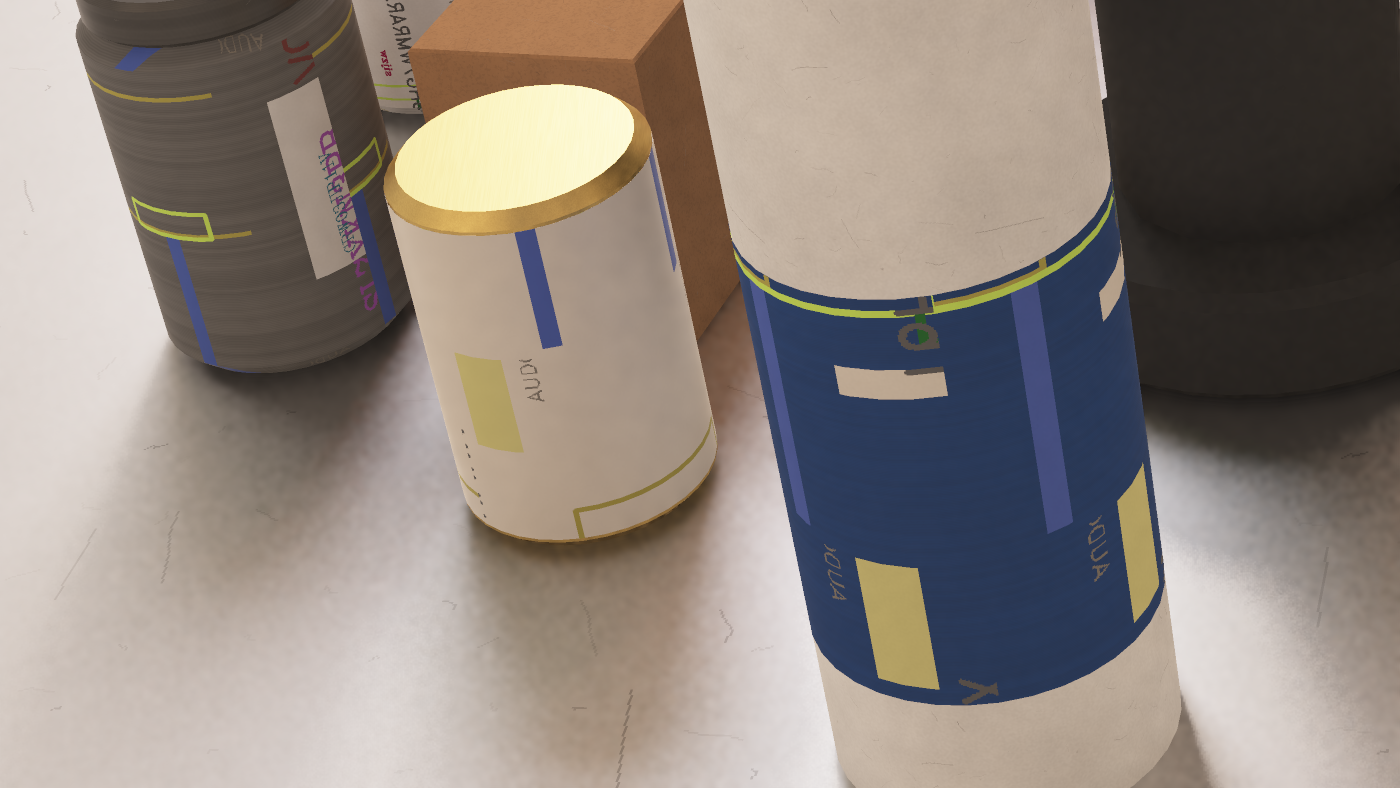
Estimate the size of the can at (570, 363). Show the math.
True size ≈ 12.7 cm
Edges: (499, 91), (616, 536)
Size in pixels = √((616 − 499)² + (536 − 91)²) = 460 px
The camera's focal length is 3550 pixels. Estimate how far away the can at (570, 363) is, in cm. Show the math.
Depth = focal length × true size / size in pixels = 3550 × 12.7 / 460 = 98.0 cm
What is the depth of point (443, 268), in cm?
94.4
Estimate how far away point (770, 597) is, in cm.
95.5
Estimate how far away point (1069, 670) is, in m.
0.84
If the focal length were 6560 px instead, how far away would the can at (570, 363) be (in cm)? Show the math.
Depth = focal length × true size / size in pixels = 6560 × 12.7 / 460 = 181.1 cm
